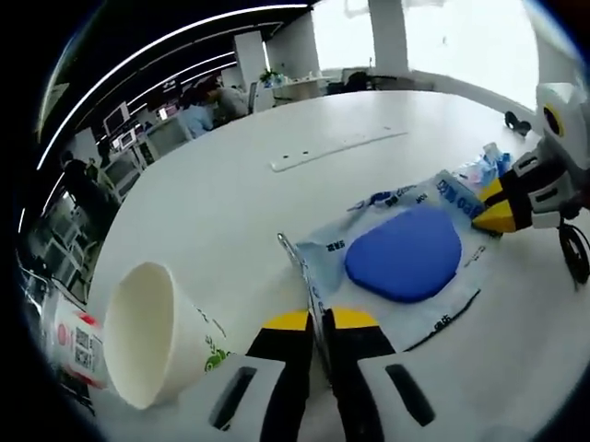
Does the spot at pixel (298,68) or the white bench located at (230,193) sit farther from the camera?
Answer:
The spot at pixel (298,68)
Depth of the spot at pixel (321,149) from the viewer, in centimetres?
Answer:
~31.3cm
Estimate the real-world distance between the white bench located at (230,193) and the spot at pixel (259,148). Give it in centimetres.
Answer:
~15.6cm
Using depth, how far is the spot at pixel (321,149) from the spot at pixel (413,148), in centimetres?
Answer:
~16.2cm
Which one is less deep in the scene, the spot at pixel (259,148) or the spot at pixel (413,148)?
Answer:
The spot at pixel (413,148)
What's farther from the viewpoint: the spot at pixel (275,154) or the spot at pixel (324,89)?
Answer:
The spot at pixel (324,89)
